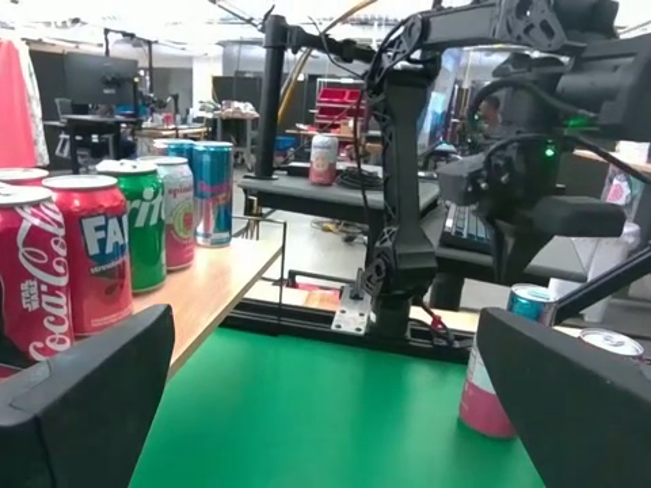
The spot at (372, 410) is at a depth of 51.6 centimetres.
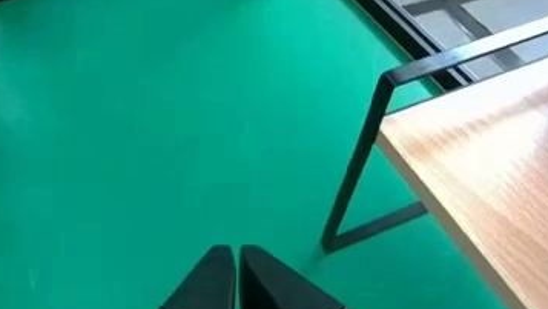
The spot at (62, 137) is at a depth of 44.3 centimetres.
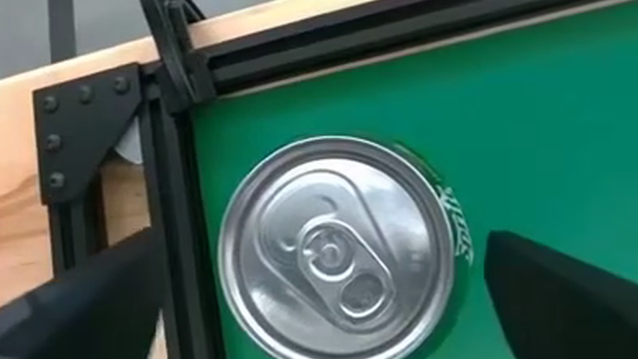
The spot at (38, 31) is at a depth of 125.3 centimetres.
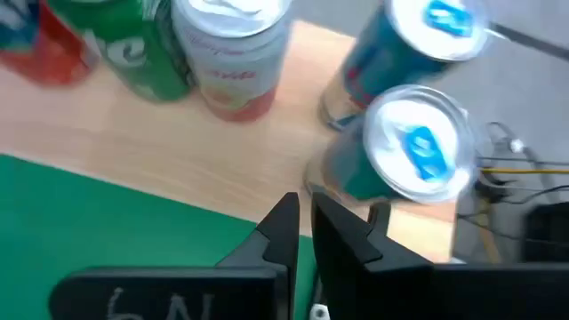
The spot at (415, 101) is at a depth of 13.7 centimetres.
